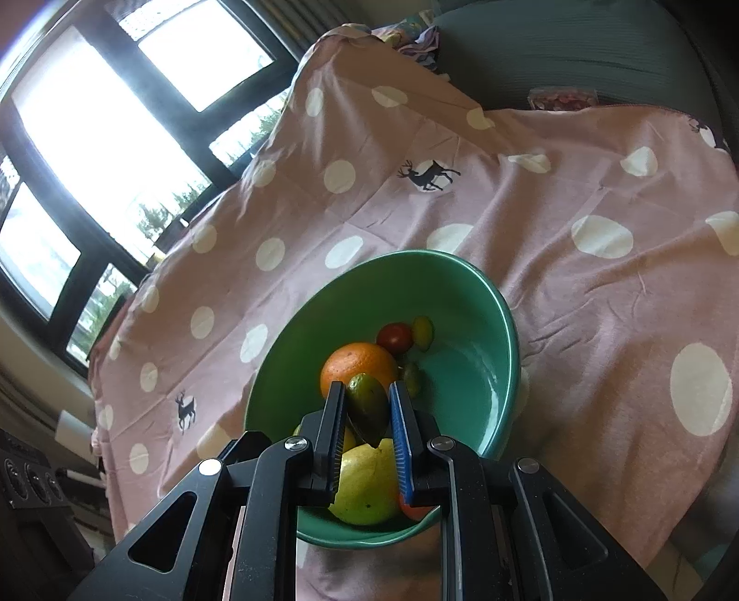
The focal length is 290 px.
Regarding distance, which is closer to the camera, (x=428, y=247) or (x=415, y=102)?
(x=428, y=247)

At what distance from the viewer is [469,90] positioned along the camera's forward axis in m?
0.413

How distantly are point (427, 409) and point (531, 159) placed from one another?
1.179 feet

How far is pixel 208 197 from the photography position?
104.5 cm

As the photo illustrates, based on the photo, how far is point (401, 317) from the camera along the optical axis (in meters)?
0.239

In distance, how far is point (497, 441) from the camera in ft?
0.307

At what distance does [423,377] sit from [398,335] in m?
0.042

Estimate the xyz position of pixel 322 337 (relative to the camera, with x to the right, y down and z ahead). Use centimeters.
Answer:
(-3.9, 1.9, 24.6)

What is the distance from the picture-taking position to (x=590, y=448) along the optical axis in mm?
114

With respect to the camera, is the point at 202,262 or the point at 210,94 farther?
the point at 210,94

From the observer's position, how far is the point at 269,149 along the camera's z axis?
0.530 meters

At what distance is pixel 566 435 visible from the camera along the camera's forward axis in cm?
12.9

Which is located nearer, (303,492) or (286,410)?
(303,492)

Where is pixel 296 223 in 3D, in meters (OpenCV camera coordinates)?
(-0.135, -0.175, 0.510)

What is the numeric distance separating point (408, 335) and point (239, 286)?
15.57 inches

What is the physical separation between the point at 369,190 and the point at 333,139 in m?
0.138

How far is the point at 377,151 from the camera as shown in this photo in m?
0.449

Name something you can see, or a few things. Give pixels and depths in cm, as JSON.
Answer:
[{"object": "yellow-green pear", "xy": [367, 486], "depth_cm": 13.9}, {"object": "pink cloth", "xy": [601, 301], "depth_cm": 16.6}, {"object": "green bowl", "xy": [467, 273], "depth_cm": 15.8}, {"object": "small green fruit", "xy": [367, 402], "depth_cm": 11.4}, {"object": "red tomato", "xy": [395, 336], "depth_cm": 23.8}]
